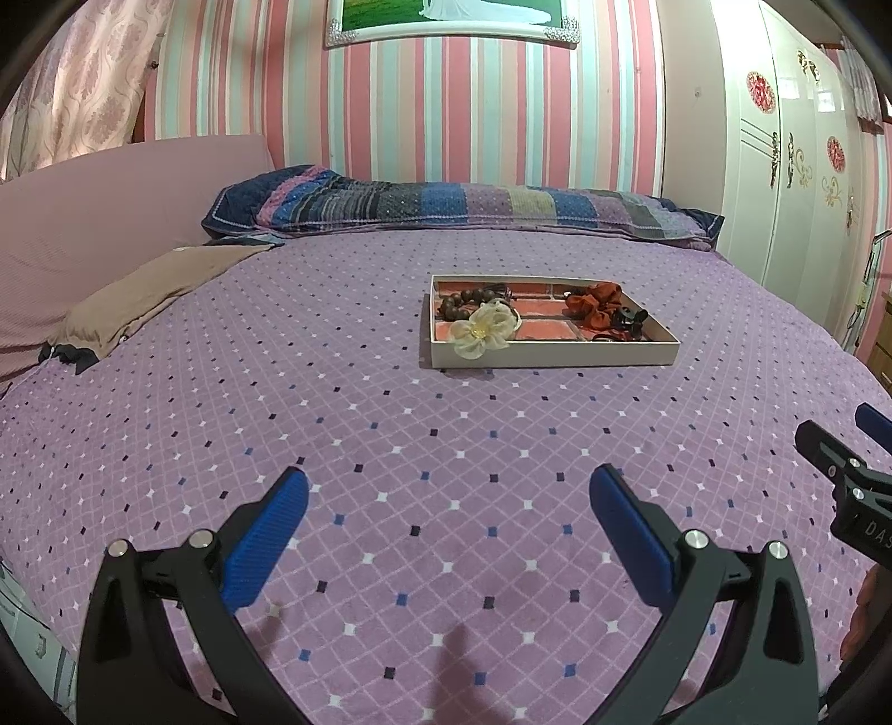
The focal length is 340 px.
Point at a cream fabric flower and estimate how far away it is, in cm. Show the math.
Position in the image: (490, 325)
Edge pixels: (472, 313), (495, 349)
Apparent size = sqrt((495 - 472)**2 + (349 - 313)**2) = 43 px
Actual size ~ 4.8 cm
Depth = focal length * actual size / apparent size = 340 * 4.8 / 43 = 38.0 cm
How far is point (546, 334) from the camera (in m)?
0.464
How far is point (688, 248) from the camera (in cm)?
112.7
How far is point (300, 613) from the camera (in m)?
0.158
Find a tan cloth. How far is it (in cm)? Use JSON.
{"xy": [174, 267], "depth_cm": 75.2}
